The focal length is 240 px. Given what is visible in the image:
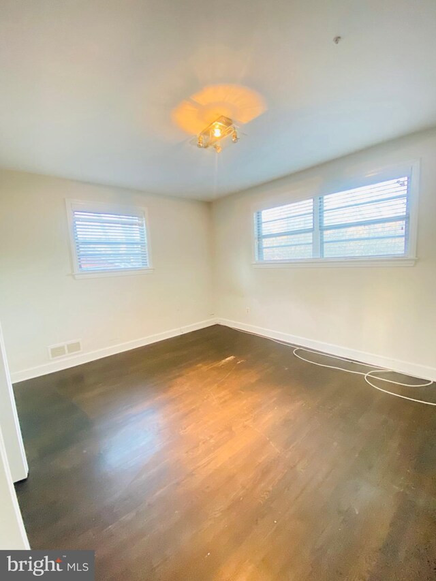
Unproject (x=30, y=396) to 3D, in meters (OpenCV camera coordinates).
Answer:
(-2.02, 1.13, 2.56)

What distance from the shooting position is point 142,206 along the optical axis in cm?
379

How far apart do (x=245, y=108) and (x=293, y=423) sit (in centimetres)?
253

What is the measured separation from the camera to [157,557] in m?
1.12

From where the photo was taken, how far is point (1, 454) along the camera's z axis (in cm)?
75

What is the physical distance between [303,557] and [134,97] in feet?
9.18

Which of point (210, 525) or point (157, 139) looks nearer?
point (210, 525)

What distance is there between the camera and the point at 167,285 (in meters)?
4.22

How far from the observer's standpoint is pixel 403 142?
2.46m

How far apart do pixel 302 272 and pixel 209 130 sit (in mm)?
2245

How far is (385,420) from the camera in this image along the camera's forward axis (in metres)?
1.94

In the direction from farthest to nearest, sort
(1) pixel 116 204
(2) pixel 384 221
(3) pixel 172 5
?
(1) pixel 116 204
(2) pixel 384 221
(3) pixel 172 5

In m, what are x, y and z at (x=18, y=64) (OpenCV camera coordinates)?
(-1.11, -1.26, 1.33)

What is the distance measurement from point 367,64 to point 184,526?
9.34 ft

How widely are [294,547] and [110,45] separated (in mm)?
2684

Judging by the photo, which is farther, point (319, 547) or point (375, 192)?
point (375, 192)

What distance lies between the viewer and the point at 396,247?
104 inches

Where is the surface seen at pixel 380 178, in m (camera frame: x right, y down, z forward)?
(1.80, -1.25, 2.64)

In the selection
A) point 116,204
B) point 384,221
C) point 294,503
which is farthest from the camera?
point 116,204

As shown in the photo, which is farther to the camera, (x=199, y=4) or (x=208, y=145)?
(x=208, y=145)

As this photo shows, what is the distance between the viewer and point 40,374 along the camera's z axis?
3006 millimetres

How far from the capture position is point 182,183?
3.48 metres

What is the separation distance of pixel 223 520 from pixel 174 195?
4.11 meters
